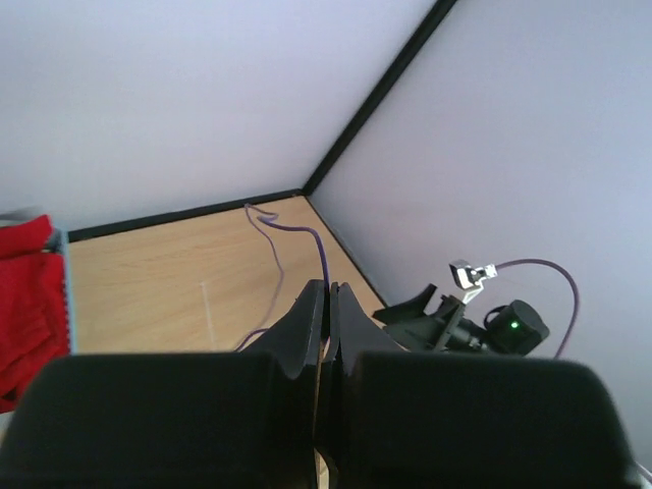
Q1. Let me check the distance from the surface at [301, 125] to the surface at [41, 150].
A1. 20.8 inches.

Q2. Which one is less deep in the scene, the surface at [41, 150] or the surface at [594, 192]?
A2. The surface at [41, 150].

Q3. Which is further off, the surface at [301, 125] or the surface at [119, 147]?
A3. The surface at [301, 125].

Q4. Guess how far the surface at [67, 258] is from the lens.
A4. 24.2 inches.

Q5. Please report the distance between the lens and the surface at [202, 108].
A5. 27.4 inches.

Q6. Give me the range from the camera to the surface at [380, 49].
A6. 34.4 inches.

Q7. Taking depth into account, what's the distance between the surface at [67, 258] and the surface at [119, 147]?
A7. 7.7 inches.

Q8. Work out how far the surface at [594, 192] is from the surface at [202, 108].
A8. 29.2 inches.

